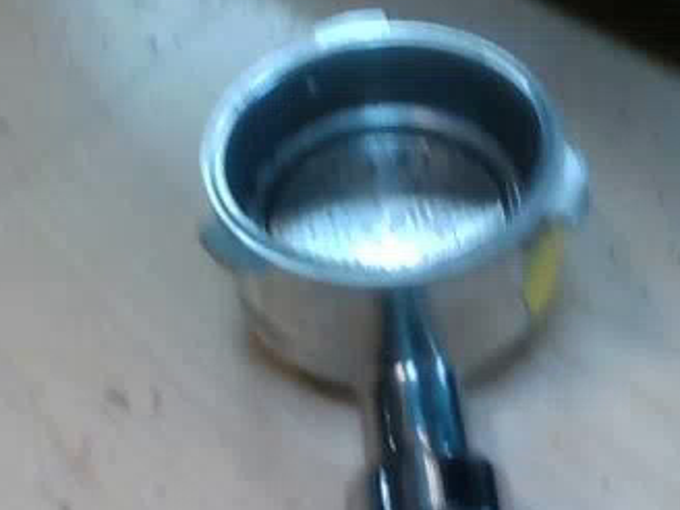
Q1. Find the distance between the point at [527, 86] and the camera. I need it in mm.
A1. about 220 mm

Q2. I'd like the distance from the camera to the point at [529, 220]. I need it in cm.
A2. about 19.8 cm

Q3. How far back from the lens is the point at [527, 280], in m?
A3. about 0.210 m

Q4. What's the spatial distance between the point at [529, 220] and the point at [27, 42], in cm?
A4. about 13.7 cm

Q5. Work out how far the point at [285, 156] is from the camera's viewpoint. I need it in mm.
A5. about 236 mm

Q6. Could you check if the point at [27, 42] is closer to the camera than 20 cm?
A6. no

